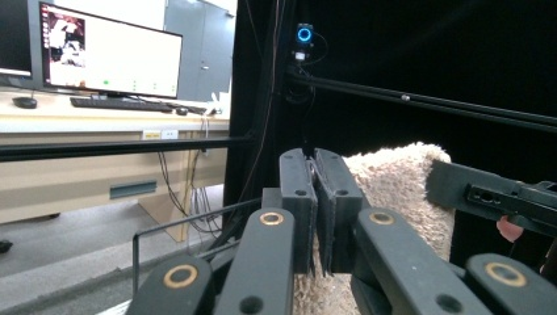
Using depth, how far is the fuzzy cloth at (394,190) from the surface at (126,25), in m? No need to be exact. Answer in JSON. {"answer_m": 1.6}
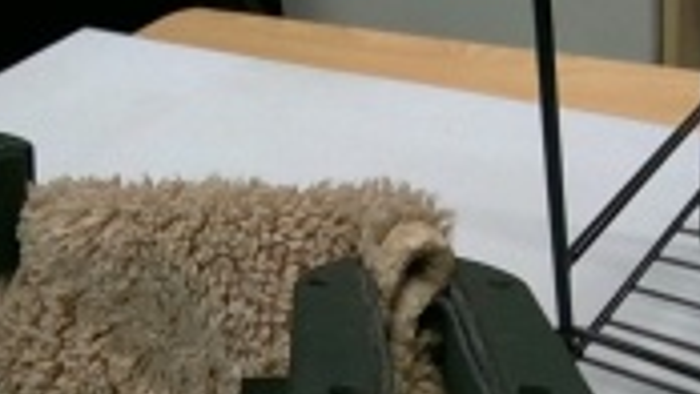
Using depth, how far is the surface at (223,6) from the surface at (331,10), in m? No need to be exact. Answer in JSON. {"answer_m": 0.3}
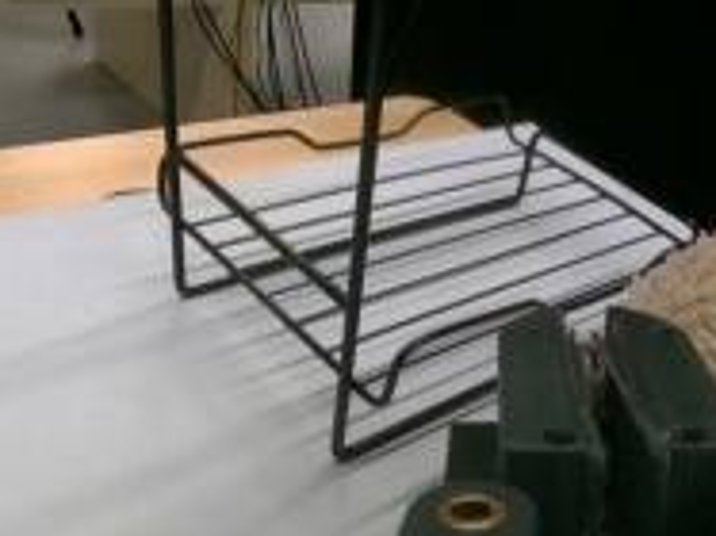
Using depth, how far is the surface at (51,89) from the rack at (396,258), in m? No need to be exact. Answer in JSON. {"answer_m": 1.7}
